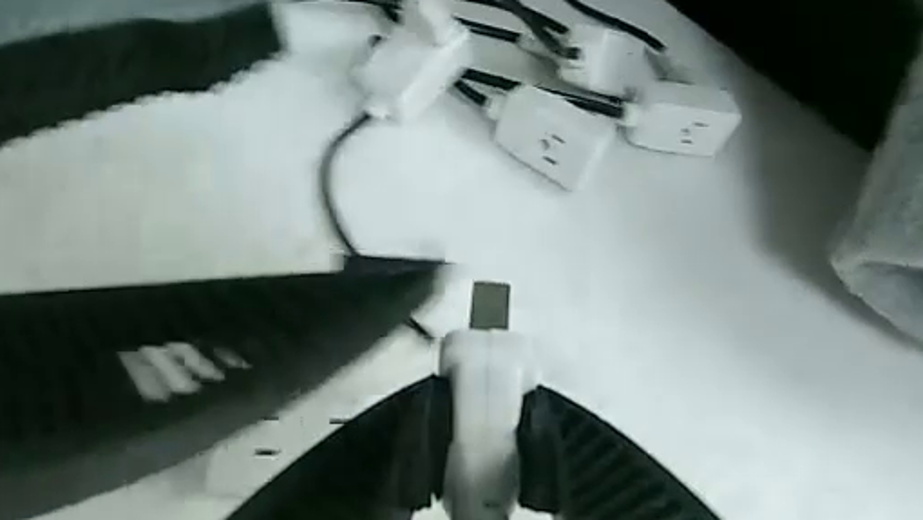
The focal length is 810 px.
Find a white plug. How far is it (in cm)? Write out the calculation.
Pixel: (420, 60)
Edges: (383, 117), (446, 9)
Apparent size = sqrt((446 - 383)**2 + (117 - 9)**2) = 125 px
Actual size ~ 5.7 cm
Distance from the camera = focal length * actual size / apparent size = 810 * 5.7 / 125 = 36.9 cm
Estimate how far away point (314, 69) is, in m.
0.363
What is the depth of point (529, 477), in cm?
12.4
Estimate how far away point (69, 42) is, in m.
0.111
